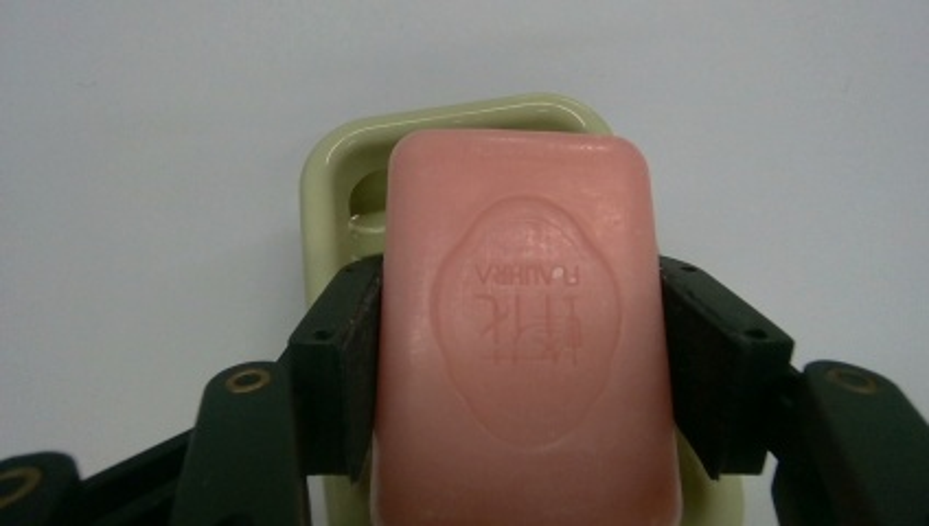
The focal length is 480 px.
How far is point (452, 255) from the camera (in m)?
0.075
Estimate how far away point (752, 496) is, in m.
0.112
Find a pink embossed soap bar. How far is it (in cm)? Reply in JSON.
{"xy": [524, 424], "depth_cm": 6.8}
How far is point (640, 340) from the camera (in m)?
0.074
